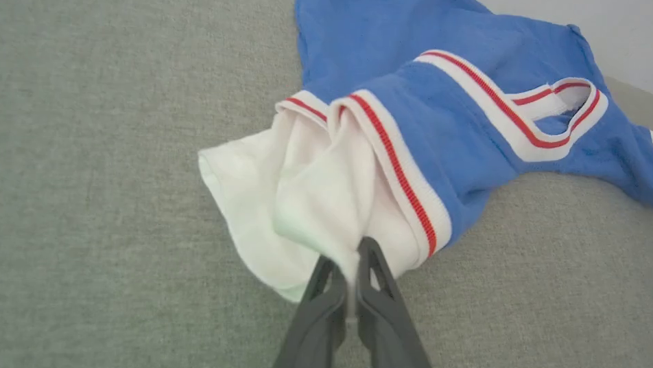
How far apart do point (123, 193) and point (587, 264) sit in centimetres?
25.0

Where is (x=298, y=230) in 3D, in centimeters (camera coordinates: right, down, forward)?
(-0.8, 1.3, 9.5)

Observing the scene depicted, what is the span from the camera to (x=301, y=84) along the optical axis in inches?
7.91

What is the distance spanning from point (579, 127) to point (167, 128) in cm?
25.3

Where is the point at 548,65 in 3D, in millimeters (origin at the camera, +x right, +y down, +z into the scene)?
(212, -114, 309)

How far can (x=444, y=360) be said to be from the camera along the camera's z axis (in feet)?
0.459

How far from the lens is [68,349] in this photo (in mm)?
111

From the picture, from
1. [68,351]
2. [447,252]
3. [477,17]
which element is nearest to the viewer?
[68,351]

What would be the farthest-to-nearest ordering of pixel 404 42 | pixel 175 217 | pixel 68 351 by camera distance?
pixel 404 42 → pixel 175 217 → pixel 68 351

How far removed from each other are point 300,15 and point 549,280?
22.5cm

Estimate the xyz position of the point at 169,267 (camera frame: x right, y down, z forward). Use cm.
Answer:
(-5.8, 3.1, 13.0)

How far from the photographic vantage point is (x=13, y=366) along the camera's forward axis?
10.6 centimetres

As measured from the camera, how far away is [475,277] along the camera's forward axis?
6.42 inches

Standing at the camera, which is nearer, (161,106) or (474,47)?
(161,106)

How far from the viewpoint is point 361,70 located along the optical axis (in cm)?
20.8

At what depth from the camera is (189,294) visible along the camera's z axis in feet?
0.419

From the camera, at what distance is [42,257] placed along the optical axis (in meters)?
0.122

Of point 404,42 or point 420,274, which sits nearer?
point 420,274

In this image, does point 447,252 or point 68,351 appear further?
point 447,252

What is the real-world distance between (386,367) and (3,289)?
0.127 meters

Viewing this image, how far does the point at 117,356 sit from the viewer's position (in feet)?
0.373

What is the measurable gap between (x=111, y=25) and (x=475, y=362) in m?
0.245

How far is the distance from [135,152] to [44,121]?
38 millimetres
